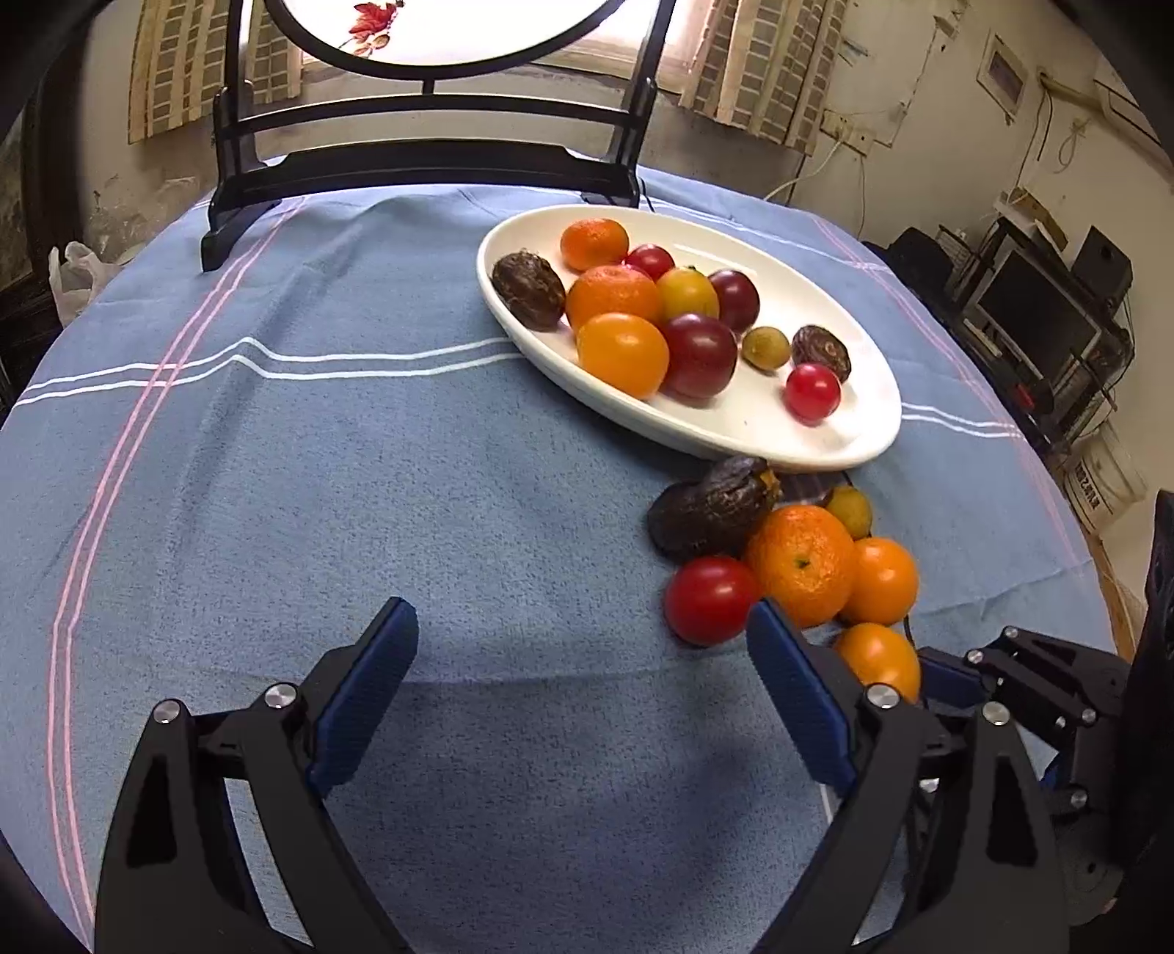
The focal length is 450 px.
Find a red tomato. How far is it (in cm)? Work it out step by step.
Location: (711, 594)
Endpoints: (687, 642), (732, 557)
Span in pixels = √((732 - 687)² + (642 - 557)²) = 96 px
Actual span ≈ 2.9 cm
Distance from the camera = focal length · actual span / span in pixels = 450 · 2.9 / 96 = 13.6 cm
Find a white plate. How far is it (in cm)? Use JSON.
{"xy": [748, 419], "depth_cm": 20.7}
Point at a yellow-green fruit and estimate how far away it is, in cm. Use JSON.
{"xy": [845, 501], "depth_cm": 16.8}
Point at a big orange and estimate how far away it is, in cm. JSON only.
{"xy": [605, 289], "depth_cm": 18.7}
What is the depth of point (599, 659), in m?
0.13
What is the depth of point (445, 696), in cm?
11.5
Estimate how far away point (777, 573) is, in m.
0.13
